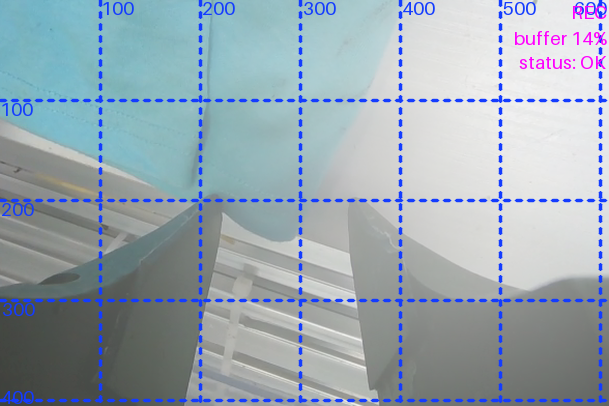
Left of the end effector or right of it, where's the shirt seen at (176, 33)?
Left.
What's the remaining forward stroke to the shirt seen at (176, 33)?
Approx. 1.2 inches.
